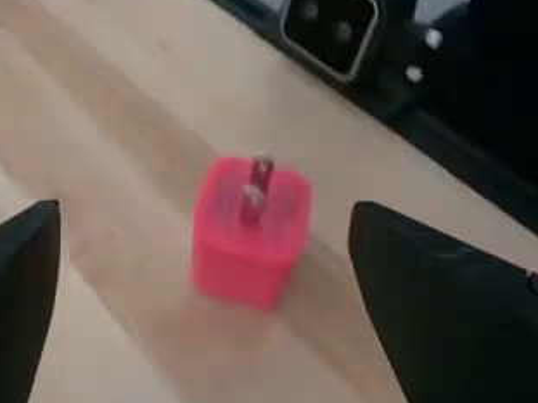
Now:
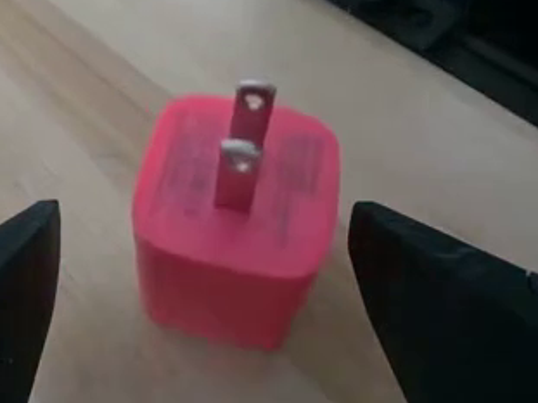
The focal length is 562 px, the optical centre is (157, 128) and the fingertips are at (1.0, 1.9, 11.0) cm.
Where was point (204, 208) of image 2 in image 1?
[233, 223]
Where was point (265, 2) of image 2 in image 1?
[277, 78]
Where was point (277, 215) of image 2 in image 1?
[274, 228]
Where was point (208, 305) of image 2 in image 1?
[234, 279]
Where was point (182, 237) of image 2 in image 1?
[221, 239]
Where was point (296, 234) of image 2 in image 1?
[285, 239]
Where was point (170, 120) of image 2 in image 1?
[215, 170]
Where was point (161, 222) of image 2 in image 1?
[210, 230]
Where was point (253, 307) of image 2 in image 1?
[260, 281]
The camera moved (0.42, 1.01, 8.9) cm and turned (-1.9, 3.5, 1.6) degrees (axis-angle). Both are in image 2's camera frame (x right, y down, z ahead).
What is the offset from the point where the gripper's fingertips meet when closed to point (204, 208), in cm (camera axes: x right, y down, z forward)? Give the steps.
Same point in image 1: (233, 223)
Lens distortion: small, but the point shifts too little to triangulate reliably
Estimated depth ≈ 10.3 cm
Right of the camera = (x − centre x) × depth / focal length = (204 − 157) × 10.3 / 562 = 0.9 cm
Down from the camera = (y − centre y) × depth / focal length = (208 − 128) × 10.3 / 562 = 1.5 cm
Offset = (right, down, depth) − fingertips = (0.9, 1.5, 10.3) − (1.0, 1.9, 11.0) = (-0.1, -0.4, -0.7) cm
Is that point where the fingertips would close? yes
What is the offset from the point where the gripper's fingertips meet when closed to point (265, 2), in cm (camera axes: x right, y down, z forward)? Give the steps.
Same point in image 1: (277, 78)
Lens distortion: small
With the camera's turn undone = (277, 78) rotated by (1.9, -3.5, -1.6) degrees = (240, 57)
Shift in y = 57 − 2 = 55 px
Pixels from centre = 57 − 128 = -71 px
Depth = (focal length × move down − pixels from centre × move ahead) / shift = (562 × 1.01 − (-71) × 8.9) / 55 = (567.62 − (-631.9)) / 55 = 1199.52 / 55 = 21.8 cm
Right of the camera = (x − centre x) × depth / focal length = (265 − 157) × 21.8 / 562 = 4.2 cm
Down from the camera = (y − centre y) × depth / focal length = (2 − 128) × 21.8 / 562 = -4.9 cm
Offset = (right, down, depth) − fingertips = (4.2, -4.9, 21.8) − (1.0, 1.9, 11.0) = (3.2, -6.8, 10.8) cm
Is that point where the fingertips would close? no
